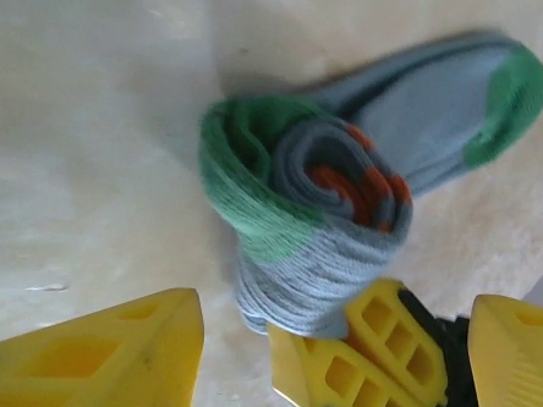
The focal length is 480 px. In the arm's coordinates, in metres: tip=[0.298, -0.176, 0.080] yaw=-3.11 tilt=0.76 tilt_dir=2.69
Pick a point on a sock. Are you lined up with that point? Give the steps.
Sock: at (318, 210)
Spot straight below the gripper: (244, 209)
Error right in the picture ≈ 0.015 m
Error up in the picture ≈ -0.003 m
Picture right, in the arm's axes = (cos(yaw), sin(yaw)) = (cos(-3.11), sin(-3.11)) = (-1.000, -0.032)
Picture up, in the arm's axes = (-sin(yaw), cos(yaw)) = (0.032, -1.000)
Move = error right × picture right + error up × picture up = 0.015 × (-1.000, -0.032) + (-0.003) × (0.032, -1.000) = (-0.015, 0.003) m
Goal = tip + move = (0.298, -0.176) + (-0.015, 0.003) = (0.283, -0.173) m
Distance to move = √((-0.015)² + 0.003²) = 0.015 m
Lined up (within 0.02 m)? 0.015 < 0.02, so yes
